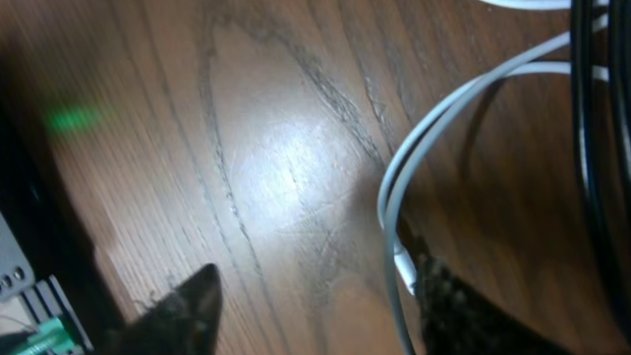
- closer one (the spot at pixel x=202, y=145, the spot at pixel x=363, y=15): spot at pixel x=363, y=15
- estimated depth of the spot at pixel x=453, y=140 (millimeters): 107
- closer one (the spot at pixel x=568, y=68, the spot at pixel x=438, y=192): spot at pixel x=568, y=68
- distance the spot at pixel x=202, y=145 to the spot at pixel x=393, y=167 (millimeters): 86
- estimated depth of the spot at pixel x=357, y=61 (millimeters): 113
